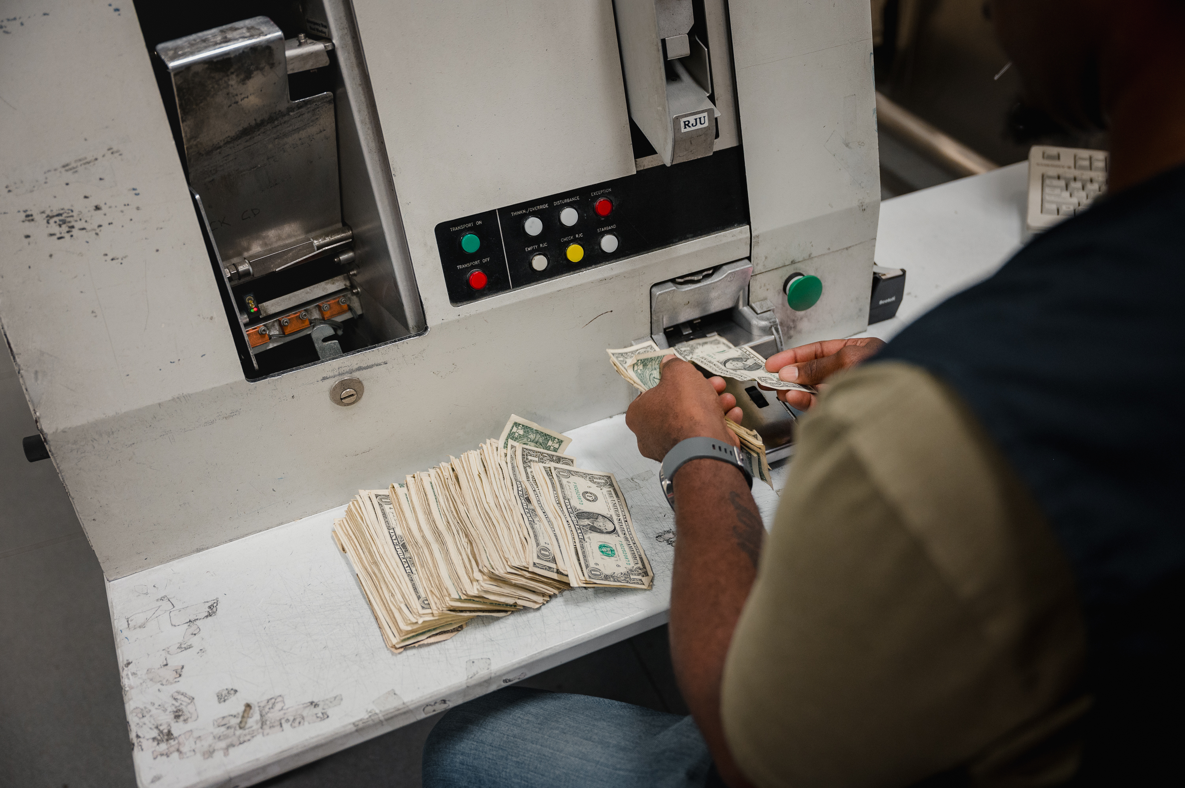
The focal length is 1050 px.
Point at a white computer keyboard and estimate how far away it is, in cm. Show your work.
Pixel: (1062, 182)
Endpoints: (1025, 227), (1105, 151)
Size in the image = √((1105 − 1025)² + (227 − 151)²) = 110 px
Real size ≈ 14.8 cm
Distance = focal length × real size ÷ size in the image = 1050 × 14.8 ÷ 110 = 141.3 cm
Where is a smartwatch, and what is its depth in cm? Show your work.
Pixel: (698, 454)
Endpoints: (659, 469), (740, 451)
Size in the image = √((740 − 659)² + (469 − 451)²) = 83 px
Real size ≈ 7.1 cm
Distance = focal length × real size ÷ size in the image = 1050 × 7.1 ÷ 83 = 89.8 cm
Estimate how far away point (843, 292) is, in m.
1.188
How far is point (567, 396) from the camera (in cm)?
110.7
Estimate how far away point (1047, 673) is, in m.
0.552
